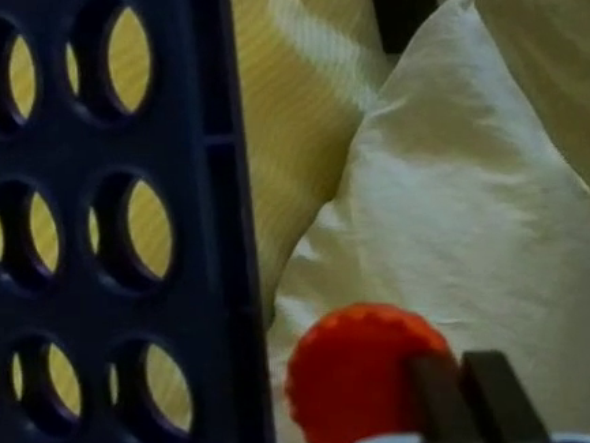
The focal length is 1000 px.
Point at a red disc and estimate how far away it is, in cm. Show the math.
Pixel: (346, 387)
Edges: (289, 408), (443, 339)
Size in pixels = √((443 - 289)² + (408 - 339)²) = 169 px
True size ≈ 3.0 cm
Depth = focal length × true size / size in pixels = 1000 × 3.0 / 169 = 17.8 cm
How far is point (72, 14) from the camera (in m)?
0.201
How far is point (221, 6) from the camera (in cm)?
19.4
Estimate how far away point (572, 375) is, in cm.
54.3
